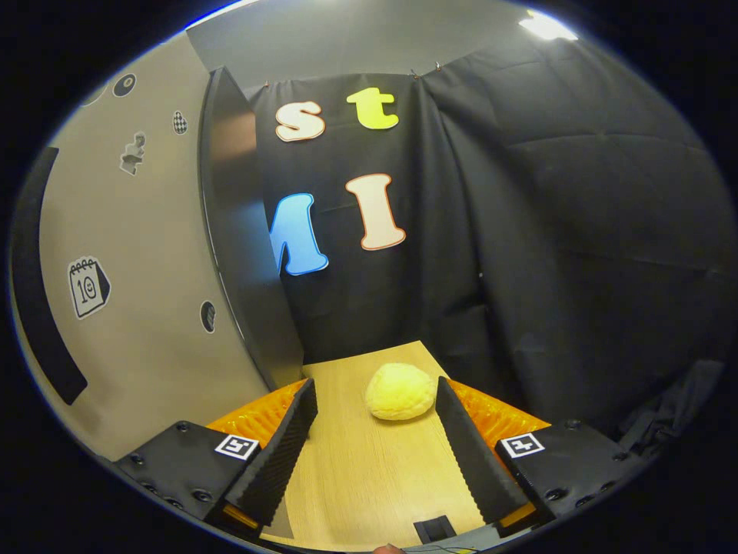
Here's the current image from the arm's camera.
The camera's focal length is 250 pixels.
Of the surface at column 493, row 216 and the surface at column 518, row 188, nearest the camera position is the surface at column 518, row 188.
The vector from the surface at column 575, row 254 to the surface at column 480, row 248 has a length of thirty-five centimetres.
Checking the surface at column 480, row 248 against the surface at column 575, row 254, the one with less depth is the surface at column 575, row 254.
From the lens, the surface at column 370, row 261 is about eighty-four centimetres away.
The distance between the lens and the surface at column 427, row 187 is eighty-four centimetres.
